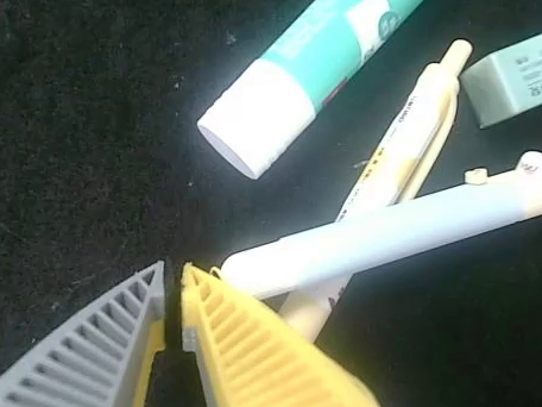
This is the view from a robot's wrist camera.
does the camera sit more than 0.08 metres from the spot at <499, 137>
Yes
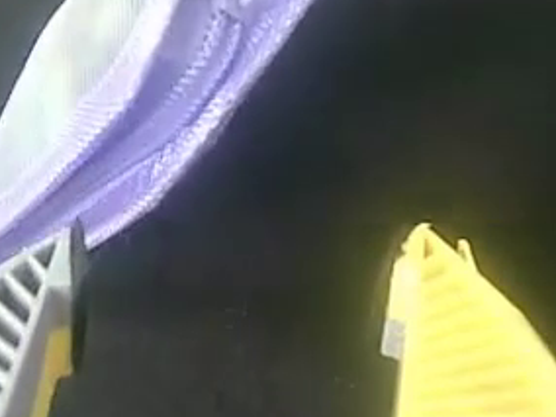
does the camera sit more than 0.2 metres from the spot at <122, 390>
Yes
